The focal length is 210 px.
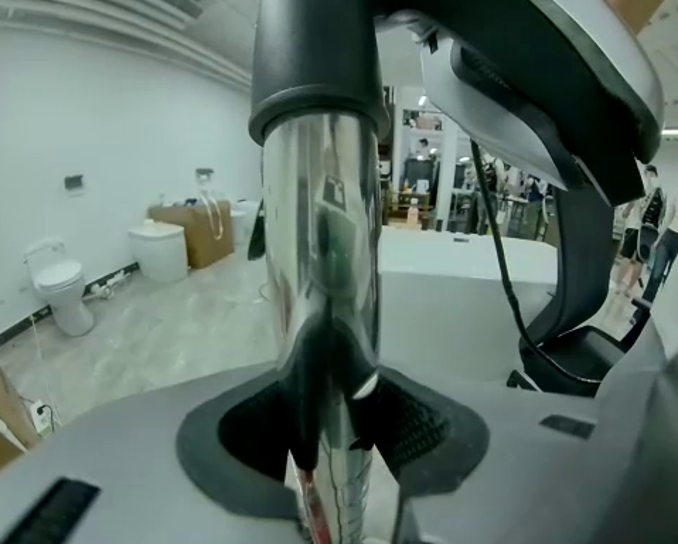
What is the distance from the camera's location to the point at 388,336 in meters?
0.91

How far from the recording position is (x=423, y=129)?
11.459 feet

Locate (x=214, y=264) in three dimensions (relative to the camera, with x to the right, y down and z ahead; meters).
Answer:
(-1.315, -0.068, 2.059)

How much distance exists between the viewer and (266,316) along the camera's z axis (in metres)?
1.37

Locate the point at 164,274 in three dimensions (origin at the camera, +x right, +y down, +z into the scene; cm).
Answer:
(-155.9, 4.5, 159.5)

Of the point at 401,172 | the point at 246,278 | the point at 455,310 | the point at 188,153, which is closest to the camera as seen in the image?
the point at 455,310

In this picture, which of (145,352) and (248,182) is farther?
(248,182)

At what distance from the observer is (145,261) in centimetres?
156.0

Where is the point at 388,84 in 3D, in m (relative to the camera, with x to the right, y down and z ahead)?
(0.934, -3.339, 2.987)

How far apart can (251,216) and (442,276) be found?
9.048 feet

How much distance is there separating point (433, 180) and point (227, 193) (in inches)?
137.62

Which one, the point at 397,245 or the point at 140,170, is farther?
the point at 140,170

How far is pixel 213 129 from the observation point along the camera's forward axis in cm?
238.0

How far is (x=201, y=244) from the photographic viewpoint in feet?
6.15

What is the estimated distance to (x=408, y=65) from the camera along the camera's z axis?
2469 mm

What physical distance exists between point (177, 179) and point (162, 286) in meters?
1.42

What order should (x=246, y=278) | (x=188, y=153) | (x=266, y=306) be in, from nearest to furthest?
(x=266, y=306) → (x=246, y=278) → (x=188, y=153)

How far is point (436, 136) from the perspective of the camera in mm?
3491

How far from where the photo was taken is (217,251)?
2097mm

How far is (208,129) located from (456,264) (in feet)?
11.01

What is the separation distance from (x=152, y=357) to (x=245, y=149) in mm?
3502

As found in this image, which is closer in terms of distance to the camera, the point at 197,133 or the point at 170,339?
the point at 170,339

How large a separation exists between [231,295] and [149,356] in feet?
2.43
